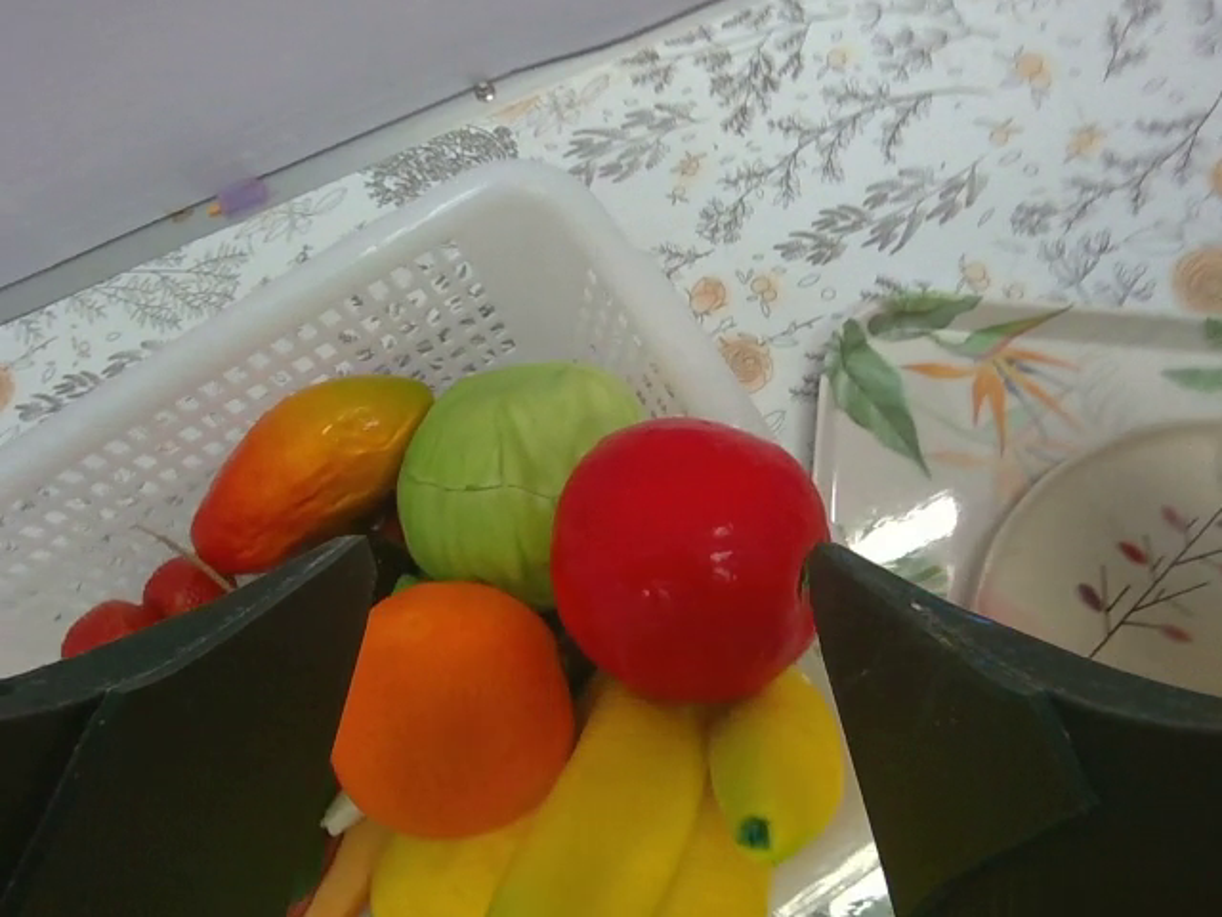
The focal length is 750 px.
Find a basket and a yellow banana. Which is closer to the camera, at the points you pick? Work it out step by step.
Basket: pixel (506, 266), depth ≈ 29.5 cm
Yellow banana: pixel (600, 851), depth ≈ 16.1 cm
Depths: 16.1 < 29.5
Answer: yellow banana
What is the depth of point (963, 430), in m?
0.334
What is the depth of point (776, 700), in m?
0.198
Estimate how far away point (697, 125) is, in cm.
38.0
